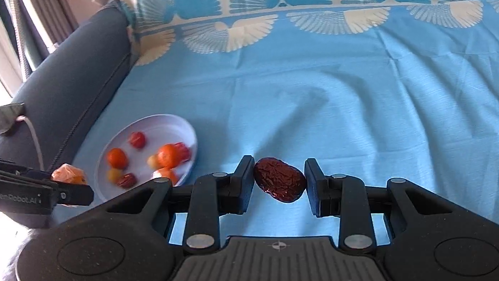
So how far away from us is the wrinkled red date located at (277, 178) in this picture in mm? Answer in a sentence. The picture puts the wrinkled red date located at (277, 178) at a depth of 125 mm.
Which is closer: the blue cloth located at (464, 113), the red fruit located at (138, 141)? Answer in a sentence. Of the two, the blue cloth located at (464, 113) and the red fruit located at (138, 141), the one nearest the camera is the blue cloth.
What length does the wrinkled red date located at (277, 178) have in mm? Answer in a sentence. The true length of the wrinkled red date located at (277, 178), not its pixel size, is 27 mm.
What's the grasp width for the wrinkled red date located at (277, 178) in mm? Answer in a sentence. The wrinkled red date located at (277, 178) is approximately 17 mm in width.
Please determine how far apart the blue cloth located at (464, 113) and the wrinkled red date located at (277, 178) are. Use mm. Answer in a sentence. The straight-line distance between the blue cloth located at (464, 113) and the wrinkled red date located at (277, 178) is 371 mm.
